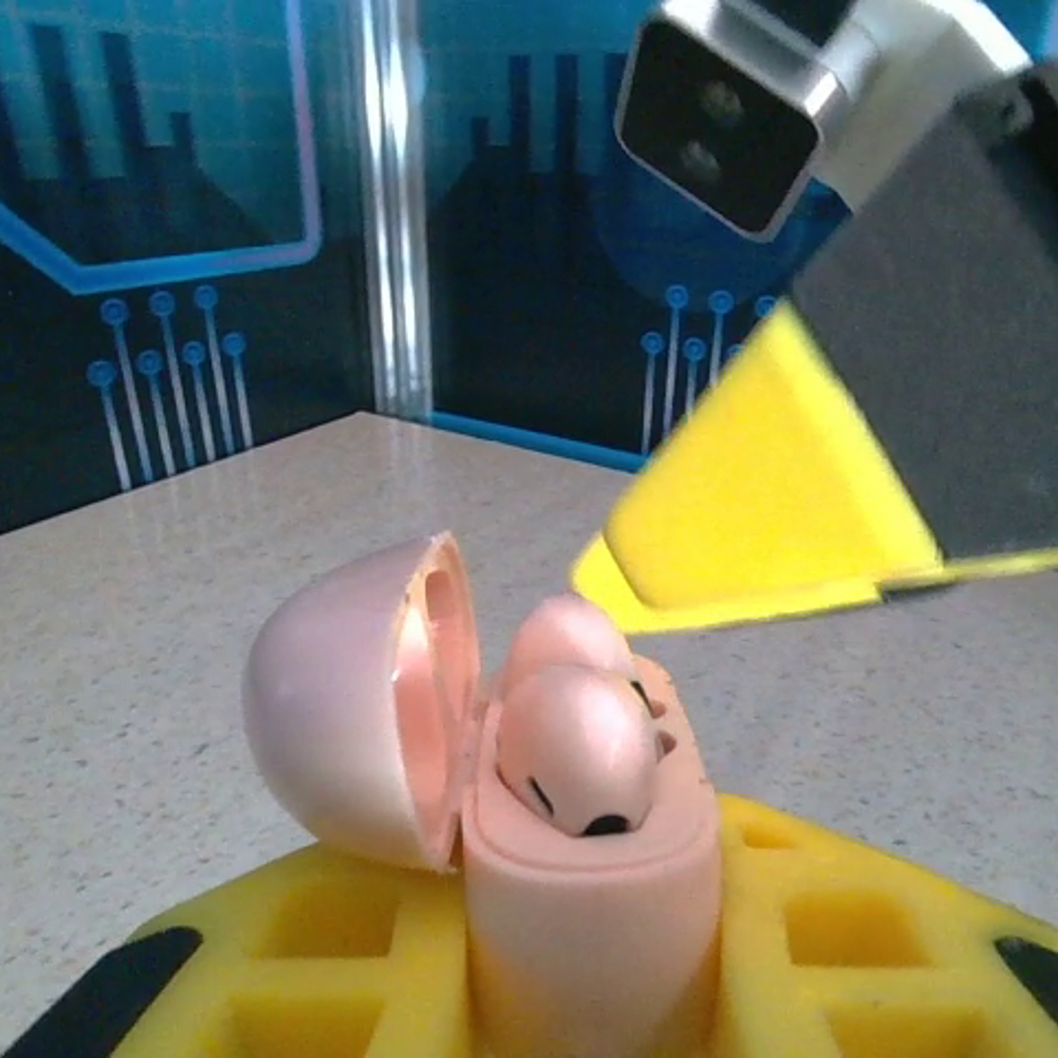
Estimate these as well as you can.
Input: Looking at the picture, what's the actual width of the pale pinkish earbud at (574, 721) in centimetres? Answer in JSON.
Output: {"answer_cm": 1.2}
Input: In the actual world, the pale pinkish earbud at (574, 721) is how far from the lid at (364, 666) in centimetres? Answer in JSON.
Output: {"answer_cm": 1.6}
